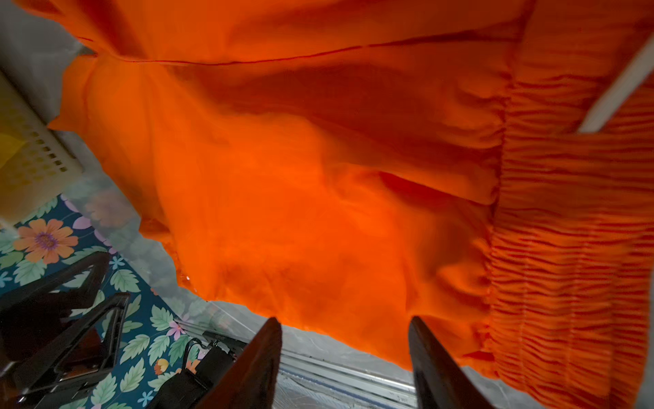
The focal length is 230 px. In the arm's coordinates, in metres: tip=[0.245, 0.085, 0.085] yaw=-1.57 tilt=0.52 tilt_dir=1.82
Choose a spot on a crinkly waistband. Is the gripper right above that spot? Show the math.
Crinkly waistband: at (566, 247)
Spot straight below the gripper: (385, 240)
Gap right in the picture ≈ 0.072 m
Gap up in the picture ≈ 0.029 m (measured in the arm's xy plane; from this camera angle, the point appears below the landing spot)
Picture right, in the arm's axes = (cos(yaw), sin(yaw)) = (cos(-1.57), sin(-1.57)) = (0.001, -1.000)
Picture up, in the arm's axes = (-sin(yaw), cos(yaw)) = (1.000, 0.001)
Move = gap right × picture right + gap up × picture up = 0.072 × (0.001, -1.000) + 0.029 × (1.000, 0.001) = (0.029, -0.072) m
Goal = tip + move = (0.245, 0.085) + (0.029, -0.072) = (0.274, 0.013) m
Length of the move = √(0.029² + (-0.072)²) = 0.078 m
Lined up (within 0.02 m)? 0.078 ≥ 0.02, so no
